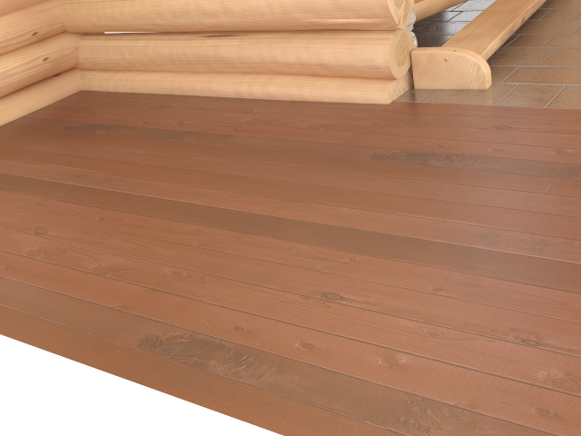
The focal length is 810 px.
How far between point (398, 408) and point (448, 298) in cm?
67

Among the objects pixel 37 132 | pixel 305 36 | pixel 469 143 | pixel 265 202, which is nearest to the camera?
pixel 265 202

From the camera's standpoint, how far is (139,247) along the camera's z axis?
13.1ft

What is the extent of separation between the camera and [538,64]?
5669mm

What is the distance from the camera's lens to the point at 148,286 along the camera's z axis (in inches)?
142

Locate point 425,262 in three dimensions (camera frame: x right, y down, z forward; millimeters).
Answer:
(564, 187, 3445)

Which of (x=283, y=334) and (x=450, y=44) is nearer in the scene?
(x=283, y=334)

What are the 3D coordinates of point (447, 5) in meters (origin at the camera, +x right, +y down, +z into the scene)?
(1.21, -1.65, 6.24)

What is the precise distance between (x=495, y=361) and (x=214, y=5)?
3871 millimetres

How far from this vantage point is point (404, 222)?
3.80m

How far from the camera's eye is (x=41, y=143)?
578 cm

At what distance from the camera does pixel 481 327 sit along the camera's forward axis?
2979 mm

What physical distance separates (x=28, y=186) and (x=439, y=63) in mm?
2818

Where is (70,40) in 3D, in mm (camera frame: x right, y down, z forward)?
(-1932, -1556, 6891)

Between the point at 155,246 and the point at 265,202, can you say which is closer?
the point at 155,246

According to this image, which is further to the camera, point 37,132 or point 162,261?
point 37,132

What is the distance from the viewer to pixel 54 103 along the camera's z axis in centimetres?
678

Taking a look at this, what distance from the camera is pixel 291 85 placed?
18.9 feet

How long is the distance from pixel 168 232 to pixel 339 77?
2.11m

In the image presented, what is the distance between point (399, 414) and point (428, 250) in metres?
1.07

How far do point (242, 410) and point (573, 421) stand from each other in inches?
40.6

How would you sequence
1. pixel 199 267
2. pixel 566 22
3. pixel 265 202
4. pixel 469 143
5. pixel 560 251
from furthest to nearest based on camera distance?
1. pixel 566 22
2. pixel 469 143
3. pixel 265 202
4. pixel 199 267
5. pixel 560 251

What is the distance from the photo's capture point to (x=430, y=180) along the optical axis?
419 centimetres
